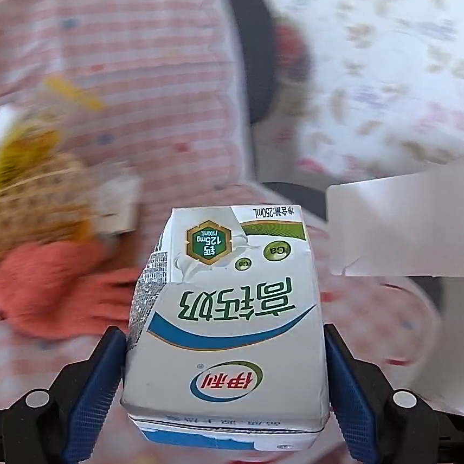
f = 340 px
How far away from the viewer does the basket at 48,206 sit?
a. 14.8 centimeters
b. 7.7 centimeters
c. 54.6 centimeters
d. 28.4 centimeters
d
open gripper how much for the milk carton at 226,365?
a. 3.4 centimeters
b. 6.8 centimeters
b
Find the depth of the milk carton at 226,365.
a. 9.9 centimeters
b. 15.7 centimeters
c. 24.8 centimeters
a
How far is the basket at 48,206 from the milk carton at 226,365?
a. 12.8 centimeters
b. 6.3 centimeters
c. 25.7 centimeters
c
